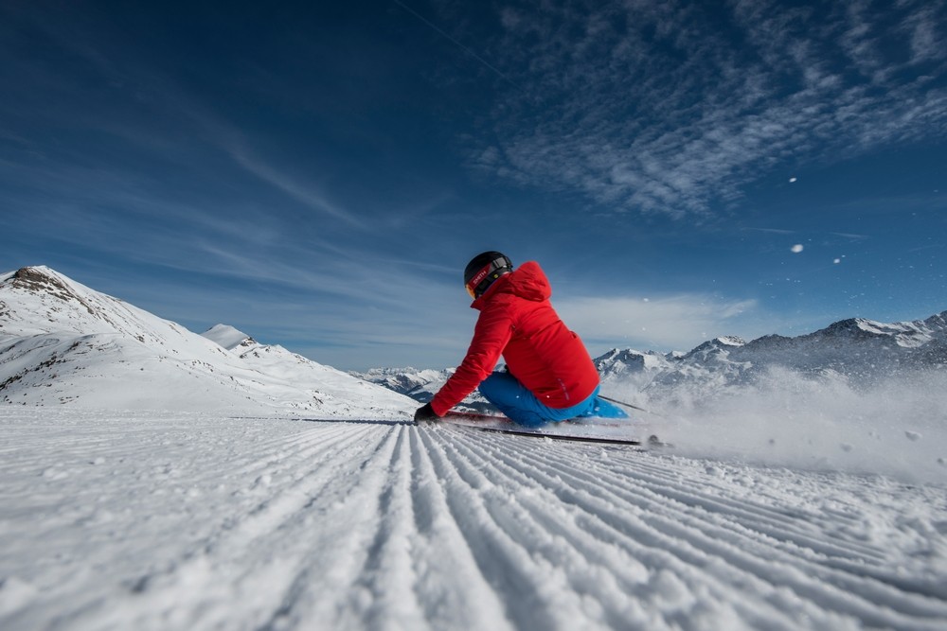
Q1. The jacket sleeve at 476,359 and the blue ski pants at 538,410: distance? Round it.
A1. 0.5 m

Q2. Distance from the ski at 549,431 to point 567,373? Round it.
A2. 0.3 m

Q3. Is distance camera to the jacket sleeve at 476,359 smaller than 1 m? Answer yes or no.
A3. no

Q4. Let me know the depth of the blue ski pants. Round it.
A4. 2.2 m

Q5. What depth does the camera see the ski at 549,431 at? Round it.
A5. 2.0 m

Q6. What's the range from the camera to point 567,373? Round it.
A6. 2.0 m

